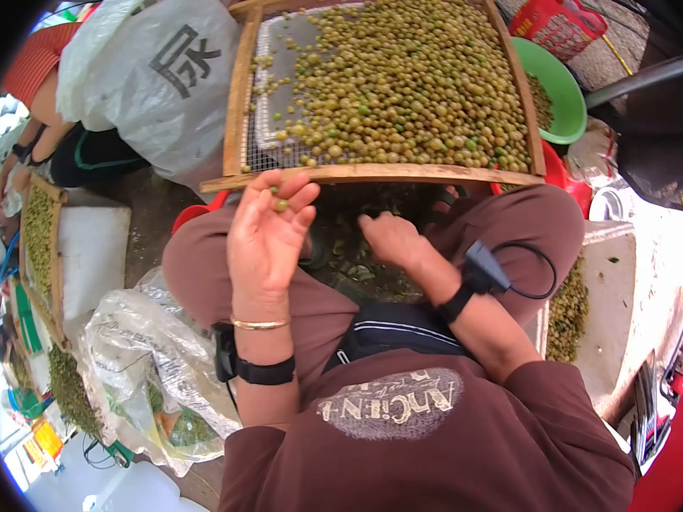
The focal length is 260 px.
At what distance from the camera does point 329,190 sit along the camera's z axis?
67.3 centimetres

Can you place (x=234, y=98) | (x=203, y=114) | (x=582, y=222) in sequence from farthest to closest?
(x=203, y=114) > (x=234, y=98) > (x=582, y=222)

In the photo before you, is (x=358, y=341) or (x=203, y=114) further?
(x=203, y=114)

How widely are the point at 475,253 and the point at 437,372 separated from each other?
0.145m

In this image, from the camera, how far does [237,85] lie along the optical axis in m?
0.374

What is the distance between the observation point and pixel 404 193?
0.649 meters

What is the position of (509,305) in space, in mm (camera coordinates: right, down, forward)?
(218, 63, 288)

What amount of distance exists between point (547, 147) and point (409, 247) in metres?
0.597

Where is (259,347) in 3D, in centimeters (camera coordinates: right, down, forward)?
(-8.3, 9.1, 24.4)

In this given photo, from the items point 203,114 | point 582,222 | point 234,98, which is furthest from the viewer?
point 203,114

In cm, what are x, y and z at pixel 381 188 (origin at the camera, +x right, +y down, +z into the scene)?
(10.1, -17.4, 65.2)

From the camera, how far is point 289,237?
26.7 centimetres

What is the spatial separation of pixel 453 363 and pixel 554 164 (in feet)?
2.162

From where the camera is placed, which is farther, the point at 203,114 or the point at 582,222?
the point at 203,114

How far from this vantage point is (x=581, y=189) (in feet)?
1.837

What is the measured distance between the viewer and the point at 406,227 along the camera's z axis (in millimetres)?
353

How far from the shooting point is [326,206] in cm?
67.6

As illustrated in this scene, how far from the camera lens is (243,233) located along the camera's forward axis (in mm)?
220

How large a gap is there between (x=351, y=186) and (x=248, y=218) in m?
0.471

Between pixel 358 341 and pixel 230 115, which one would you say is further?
pixel 230 115

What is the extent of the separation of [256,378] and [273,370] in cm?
2.2

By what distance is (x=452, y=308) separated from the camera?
289mm

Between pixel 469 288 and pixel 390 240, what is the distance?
0.118m
